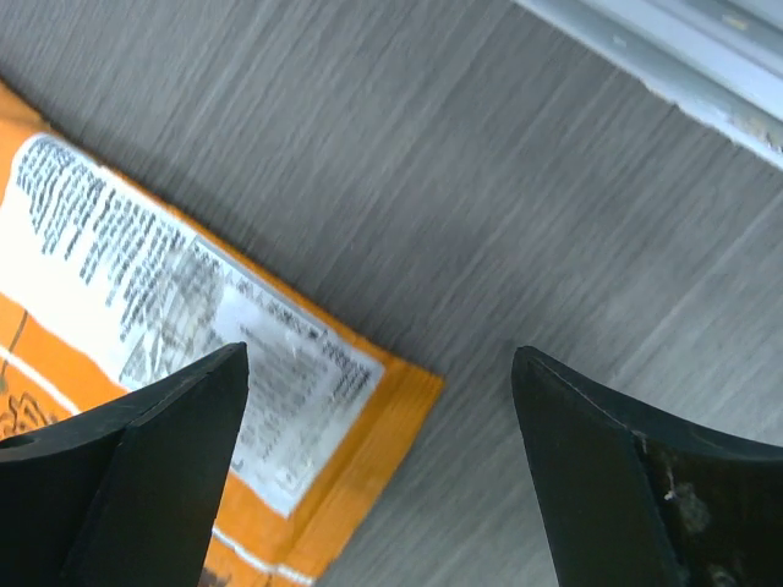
Q: how far are the fingertips from the orange pack? Round it. Don't use digits. Answer: Nine centimetres
